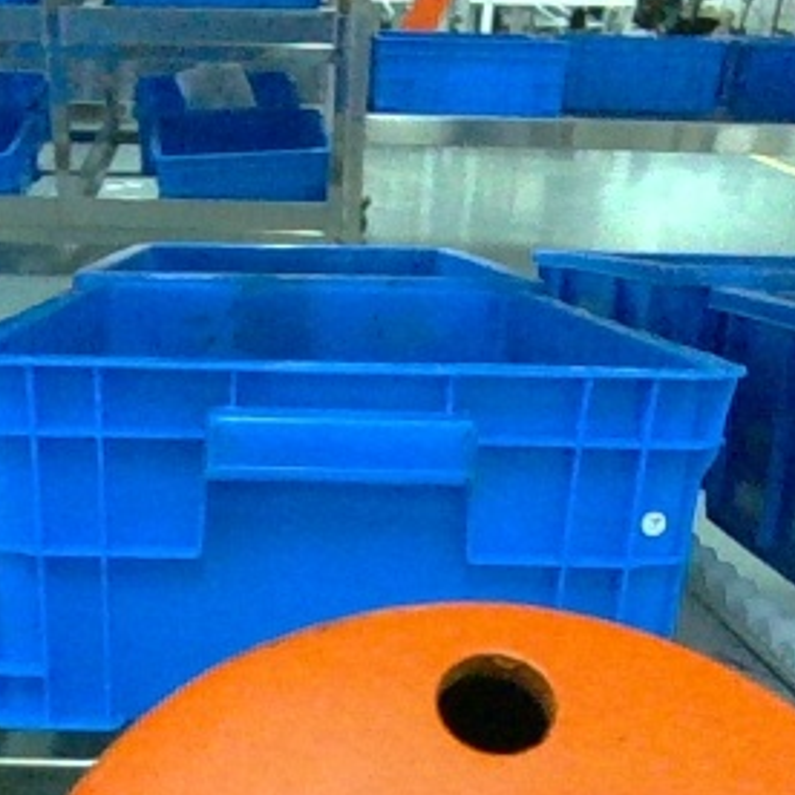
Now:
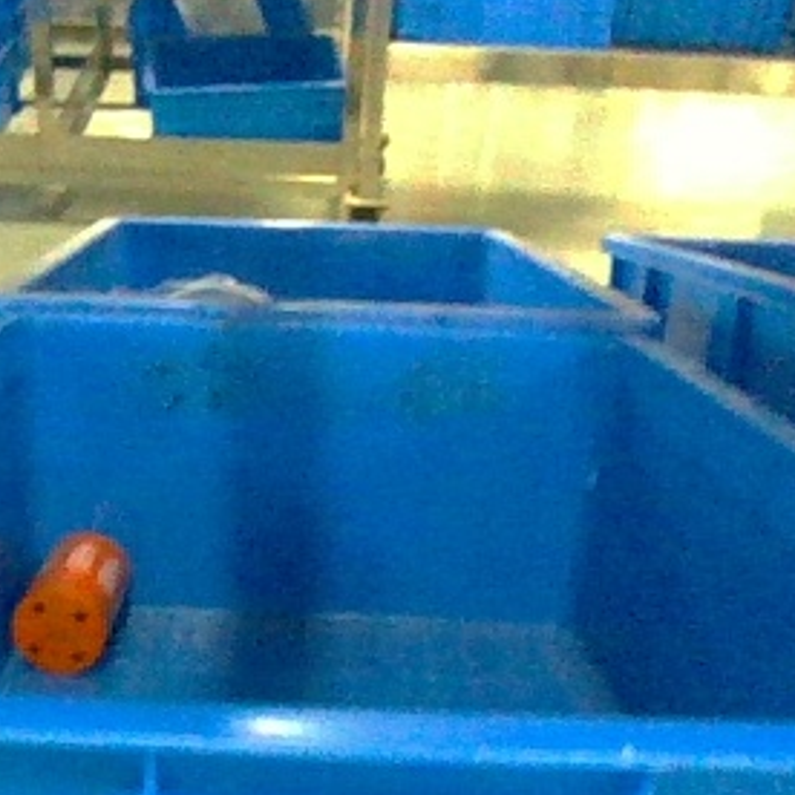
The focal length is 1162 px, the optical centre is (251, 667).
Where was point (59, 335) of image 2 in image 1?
[127, 294]
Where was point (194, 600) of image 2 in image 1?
hidden
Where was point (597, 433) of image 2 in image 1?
[502, 358]
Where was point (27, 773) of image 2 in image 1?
[177, 392]
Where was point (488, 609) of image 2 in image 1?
hidden
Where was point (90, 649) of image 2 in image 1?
hidden
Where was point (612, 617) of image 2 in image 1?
hidden
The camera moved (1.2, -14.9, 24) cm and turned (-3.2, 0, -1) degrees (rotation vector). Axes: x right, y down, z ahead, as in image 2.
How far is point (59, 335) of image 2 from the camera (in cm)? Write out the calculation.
Match in image 1: (127, 294)
Lens distortion: small
Without the rotation = (127, 294) rotated by (3.2, 0, 1) degrees = (132, 219)
Parallax in y = 219 - 335 = -116 px
Pixels from centre = 219 - 667 = -448 px
Depth = (focal length × move down - pixels from centre × move ahead) / parallax = (1162 × (-14.9) - (-448) × 24) / (-116) = (-17313.8 - (-10752)) / (-116) = -6561.8 / (-116) = 56.6 cm
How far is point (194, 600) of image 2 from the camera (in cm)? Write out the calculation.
Match in image 1: hidden, so can't triangulate
Estimated depth ≈ 62.6 cm
